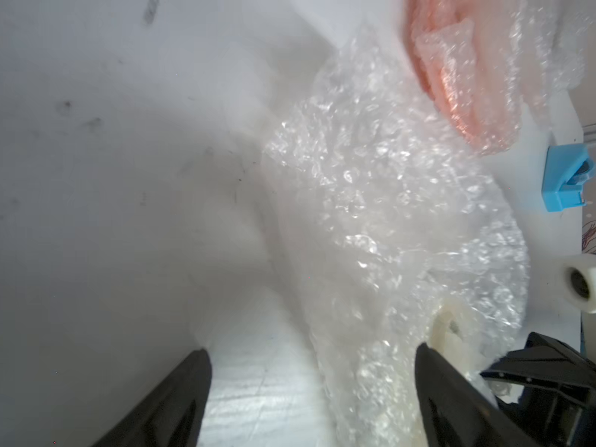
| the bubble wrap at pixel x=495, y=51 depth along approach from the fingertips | 13 centimetres. |
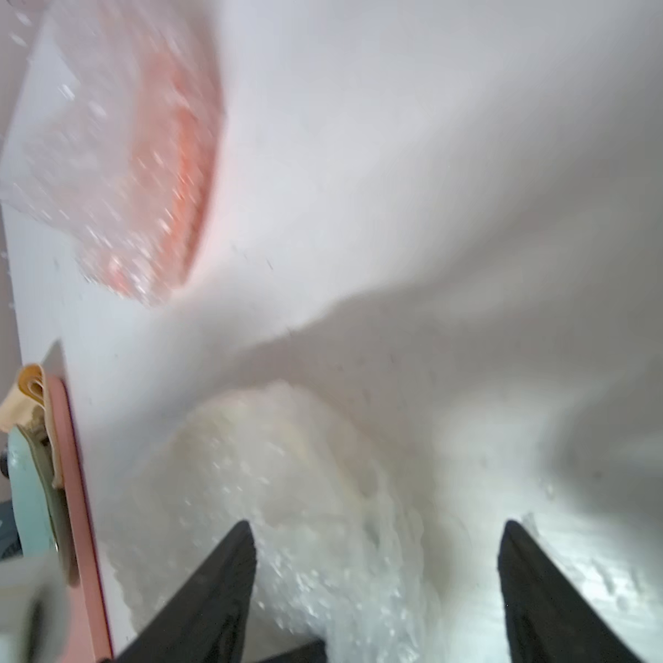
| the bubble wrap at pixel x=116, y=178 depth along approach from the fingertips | 14 centimetres. |
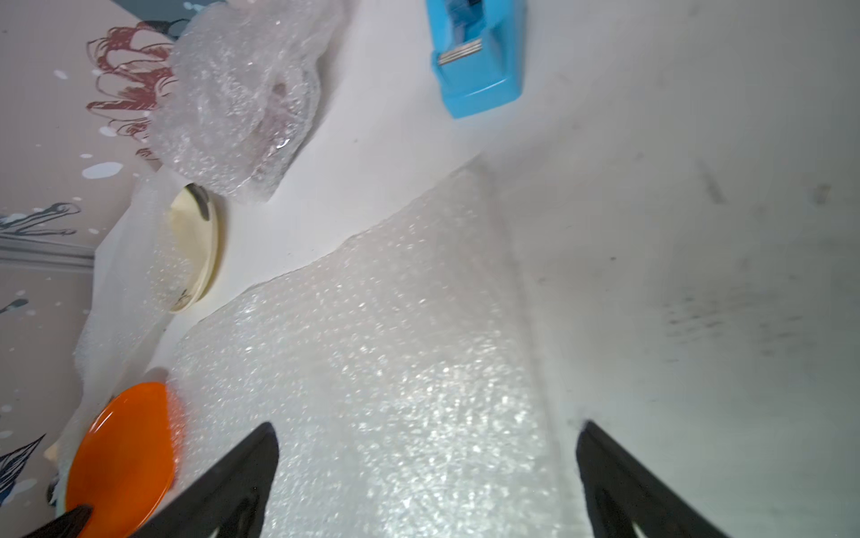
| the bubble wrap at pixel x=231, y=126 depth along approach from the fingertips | 22 centimetres. |
